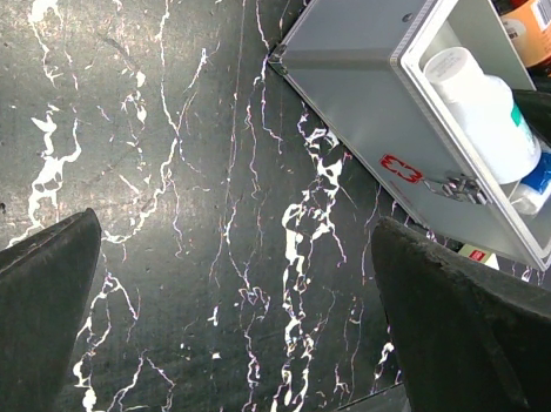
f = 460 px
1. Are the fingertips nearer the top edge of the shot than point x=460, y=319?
Yep.
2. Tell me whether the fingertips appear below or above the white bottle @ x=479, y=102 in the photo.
Below.
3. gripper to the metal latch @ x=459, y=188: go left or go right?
Right.
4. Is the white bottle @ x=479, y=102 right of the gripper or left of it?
Right.
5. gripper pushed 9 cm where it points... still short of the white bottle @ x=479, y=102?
Yep.
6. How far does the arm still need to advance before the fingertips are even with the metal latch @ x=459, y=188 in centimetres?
10.9 cm.
